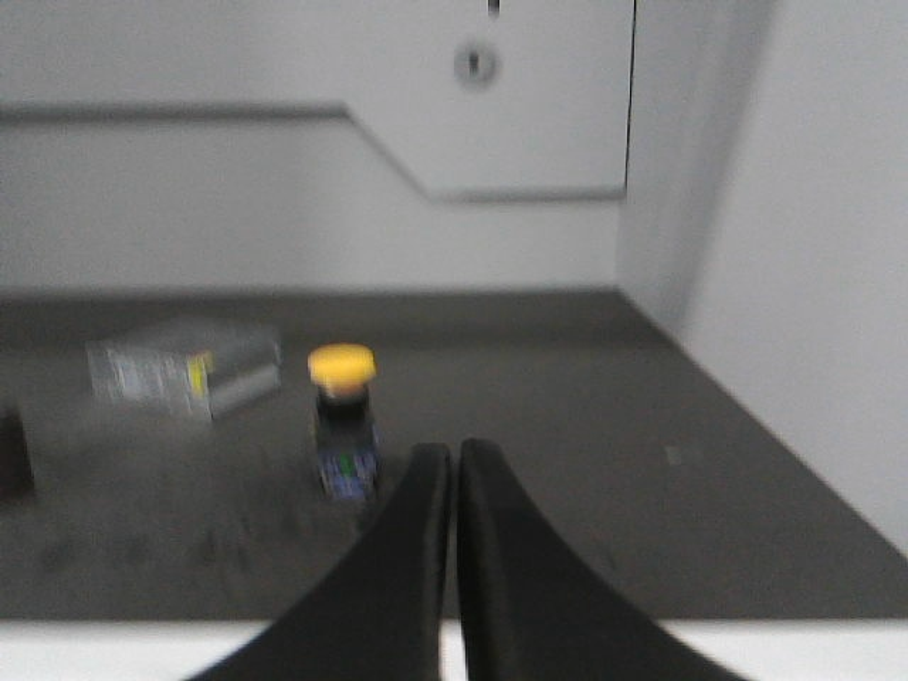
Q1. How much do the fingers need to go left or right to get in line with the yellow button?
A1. 0.061 metres to the left

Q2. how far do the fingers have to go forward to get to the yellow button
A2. about 0.272 metres

